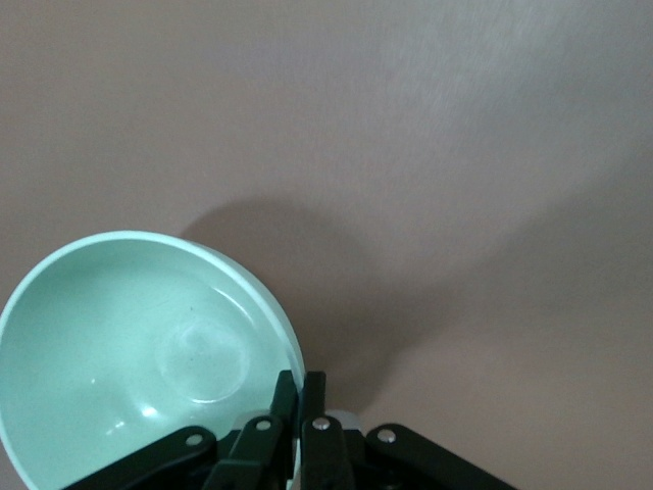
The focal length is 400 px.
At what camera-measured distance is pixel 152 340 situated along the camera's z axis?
18.3 cm

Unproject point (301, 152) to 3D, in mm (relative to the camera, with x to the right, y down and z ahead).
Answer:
(-14, -48, 200)

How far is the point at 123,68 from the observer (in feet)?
0.677

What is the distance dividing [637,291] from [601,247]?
0.027 metres

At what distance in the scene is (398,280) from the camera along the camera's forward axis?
200 millimetres

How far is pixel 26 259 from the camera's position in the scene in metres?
0.224

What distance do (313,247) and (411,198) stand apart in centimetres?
5.5

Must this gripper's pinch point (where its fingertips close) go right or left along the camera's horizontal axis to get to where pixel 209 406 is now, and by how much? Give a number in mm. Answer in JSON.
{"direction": "left", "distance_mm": 47}

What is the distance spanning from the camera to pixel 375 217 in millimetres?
198

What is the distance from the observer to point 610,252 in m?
0.186

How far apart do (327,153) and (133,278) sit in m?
0.106

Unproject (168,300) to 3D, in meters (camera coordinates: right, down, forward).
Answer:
(-0.072, 0.024, 0.176)

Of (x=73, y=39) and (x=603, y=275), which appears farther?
(x=73, y=39)

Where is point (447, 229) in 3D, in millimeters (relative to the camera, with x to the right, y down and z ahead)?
(58, -9, 195)

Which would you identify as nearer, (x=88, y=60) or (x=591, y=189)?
(x=591, y=189)

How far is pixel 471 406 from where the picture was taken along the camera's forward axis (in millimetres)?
201

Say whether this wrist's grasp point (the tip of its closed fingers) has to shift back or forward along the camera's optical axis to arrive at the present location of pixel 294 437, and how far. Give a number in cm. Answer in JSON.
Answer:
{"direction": "back", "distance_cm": 3.1}

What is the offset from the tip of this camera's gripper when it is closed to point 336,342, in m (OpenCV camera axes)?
(0.015, -0.010, 0.043)

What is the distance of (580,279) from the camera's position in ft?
0.620

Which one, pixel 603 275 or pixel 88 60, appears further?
pixel 88 60

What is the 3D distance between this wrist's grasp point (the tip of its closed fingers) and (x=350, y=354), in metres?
0.048

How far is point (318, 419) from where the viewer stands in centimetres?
11.9

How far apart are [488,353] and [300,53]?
0.177m

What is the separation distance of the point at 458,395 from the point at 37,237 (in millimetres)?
246

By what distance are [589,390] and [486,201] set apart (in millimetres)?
107
